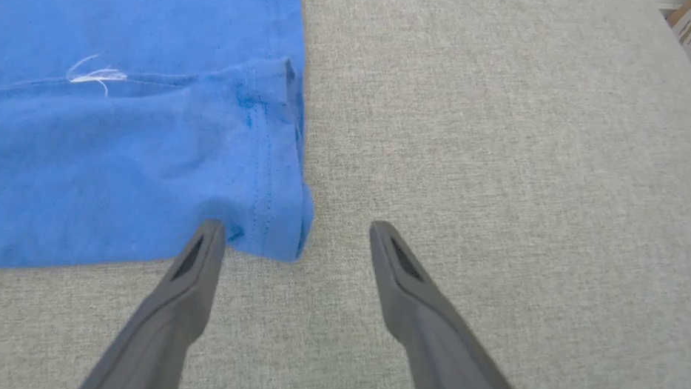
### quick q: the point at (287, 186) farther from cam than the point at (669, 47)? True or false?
false

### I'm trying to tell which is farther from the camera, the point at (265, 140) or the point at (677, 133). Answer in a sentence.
From the camera's viewpoint, the farther of the point at (265, 140) and the point at (677, 133) is the point at (677, 133).

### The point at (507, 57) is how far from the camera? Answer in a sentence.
Along the camera's viewing axis, the point at (507, 57) is 20.8 cm out.

